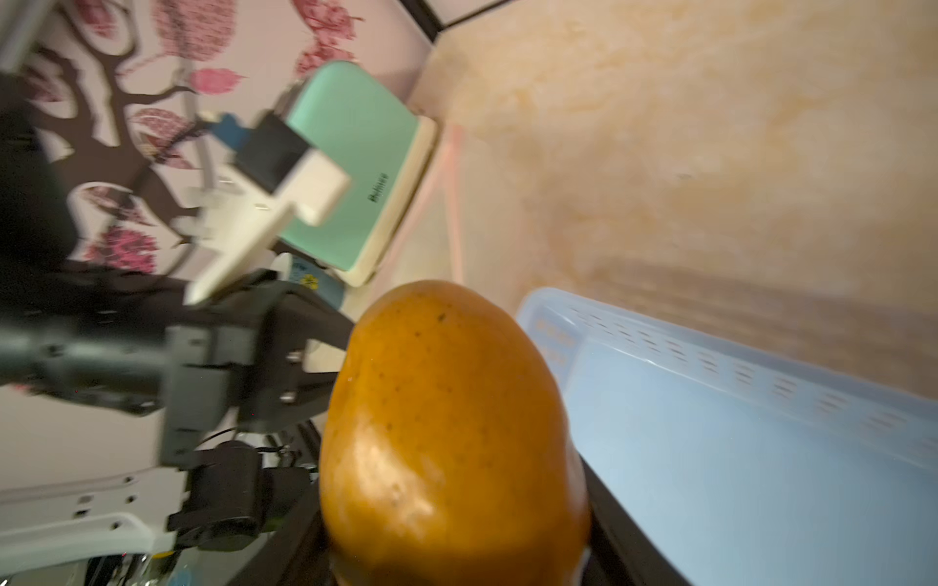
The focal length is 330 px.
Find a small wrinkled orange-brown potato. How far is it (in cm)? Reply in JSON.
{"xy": [454, 487], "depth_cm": 5.5}
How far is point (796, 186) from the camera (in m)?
0.220
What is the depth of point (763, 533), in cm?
17.8
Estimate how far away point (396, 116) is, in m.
0.480
